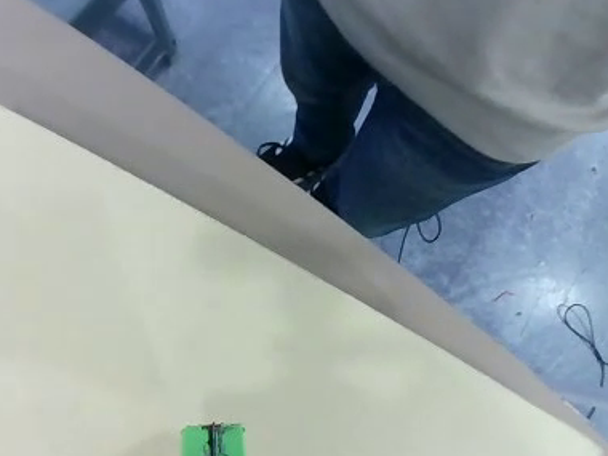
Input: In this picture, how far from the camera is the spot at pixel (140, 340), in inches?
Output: 6.5
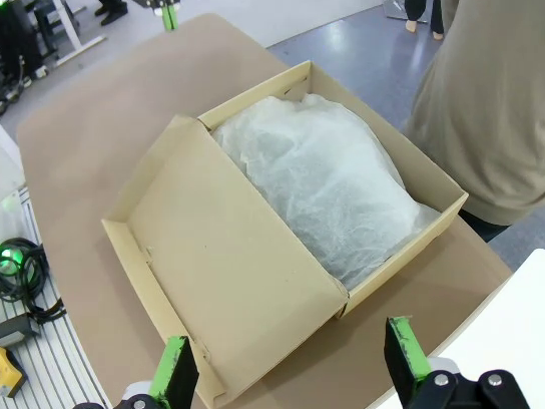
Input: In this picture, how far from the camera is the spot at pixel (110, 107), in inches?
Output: 28.3
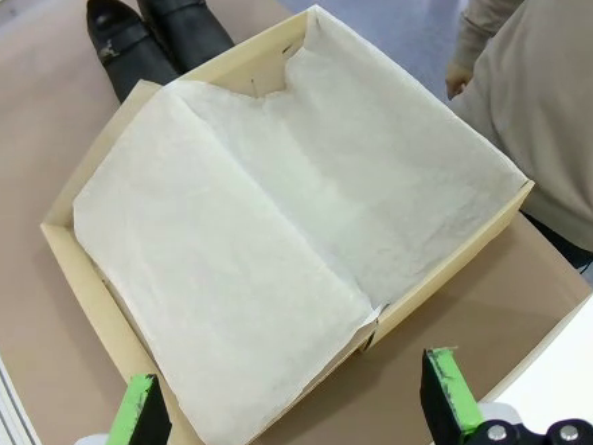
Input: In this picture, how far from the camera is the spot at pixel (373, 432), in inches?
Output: 17.0
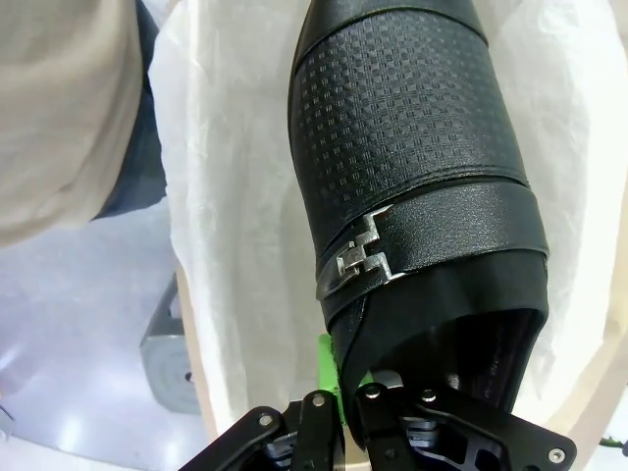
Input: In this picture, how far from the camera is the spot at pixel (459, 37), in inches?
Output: 4.4
